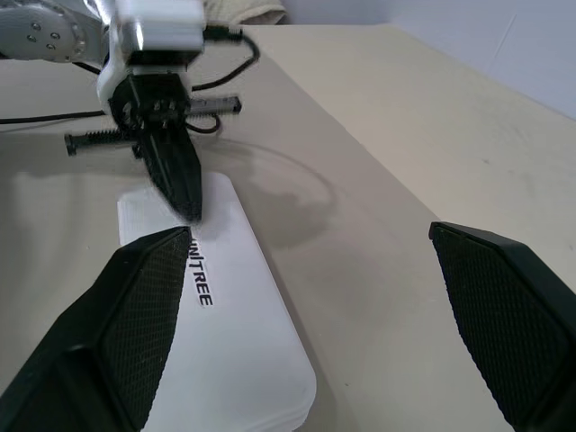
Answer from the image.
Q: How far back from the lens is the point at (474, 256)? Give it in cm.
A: 8.0 centimetres
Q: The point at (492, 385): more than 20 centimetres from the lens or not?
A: No
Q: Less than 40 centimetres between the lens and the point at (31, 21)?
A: Yes
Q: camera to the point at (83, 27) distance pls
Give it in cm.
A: 27.4 centimetres
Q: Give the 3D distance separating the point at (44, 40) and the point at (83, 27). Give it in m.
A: 0.032 metres
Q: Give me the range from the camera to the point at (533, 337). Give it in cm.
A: 6.3 centimetres
